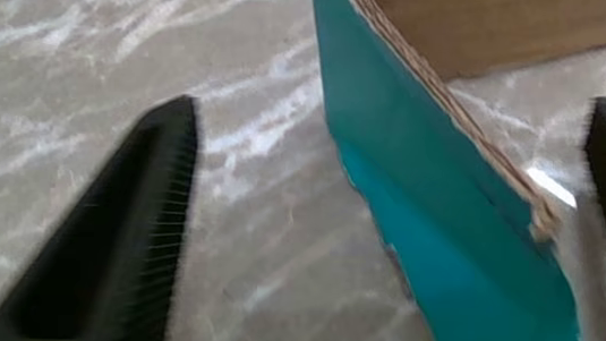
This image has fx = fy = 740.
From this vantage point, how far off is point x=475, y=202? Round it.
0.10 m
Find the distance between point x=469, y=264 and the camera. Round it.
0.11 m
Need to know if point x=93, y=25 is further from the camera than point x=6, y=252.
yes
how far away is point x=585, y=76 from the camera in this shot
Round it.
0.14 m
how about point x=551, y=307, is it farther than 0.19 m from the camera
no
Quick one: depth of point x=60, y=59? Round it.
0.18 m
